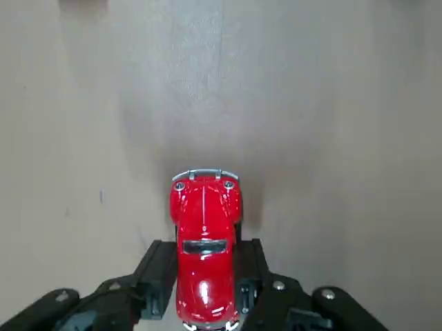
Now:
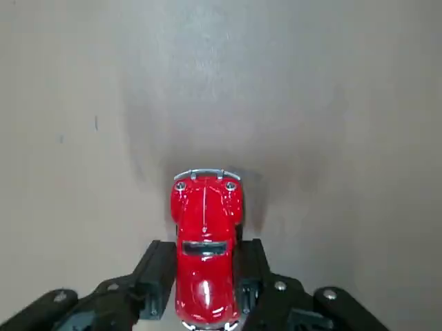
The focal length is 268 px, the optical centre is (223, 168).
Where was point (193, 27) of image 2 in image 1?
[193, 114]
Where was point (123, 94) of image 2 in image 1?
[127, 174]
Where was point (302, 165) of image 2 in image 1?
[295, 240]
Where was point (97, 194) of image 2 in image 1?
[101, 265]
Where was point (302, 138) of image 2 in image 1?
[295, 216]
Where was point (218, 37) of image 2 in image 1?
[217, 124]
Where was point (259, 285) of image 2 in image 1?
on the gripper
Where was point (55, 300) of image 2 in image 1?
on the gripper
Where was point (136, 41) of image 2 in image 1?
[139, 127]
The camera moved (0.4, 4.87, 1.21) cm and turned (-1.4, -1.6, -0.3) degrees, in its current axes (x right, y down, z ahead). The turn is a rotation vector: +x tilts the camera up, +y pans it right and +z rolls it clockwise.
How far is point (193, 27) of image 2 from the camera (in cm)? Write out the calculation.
Same point in image 1: (193, 114)
Lens distortion: small
Without the rotation = (193, 114) rotated by (1.4, 1.6, 0.3) degrees = (201, 107)
Disparity in y = 107 - 27 = 80 px
Pixels from centre = 107 - 168 = -61 px
Depth = (focal length * move down - pixels from centre * move ahead) / disparity = (268 * 4.87 - (-61) * 1.21) / 80 = (1305.16 - (-73.81)) / 80 = 1378.97 / 80 = 17.2 cm
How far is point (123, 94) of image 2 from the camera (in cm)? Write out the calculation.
Same point in image 1: (127, 174)
Lens distortion: small
Without the rotation = (127, 174) rotated by (1.4, 1.6, 0.3) degrees = (135, 167)
Disparity in y = 167 - 94 = 73 px
Pixels from centre = 167 - 168 = -1 px
Depth = (focal length * move down - pixels from centre * move ahead) / disparity = (268 * 4.87 - (-1) * 1.21) / 73 = (1305.16 - (-1.21)) / 73 = 1306.37 / 73 = 17.9 cm
